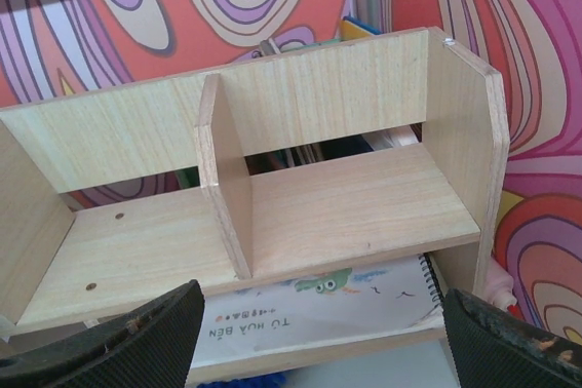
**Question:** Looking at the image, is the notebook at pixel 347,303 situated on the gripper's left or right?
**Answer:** Right.

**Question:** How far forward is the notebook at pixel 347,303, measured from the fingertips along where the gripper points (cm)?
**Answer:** 14.2 centimetres.

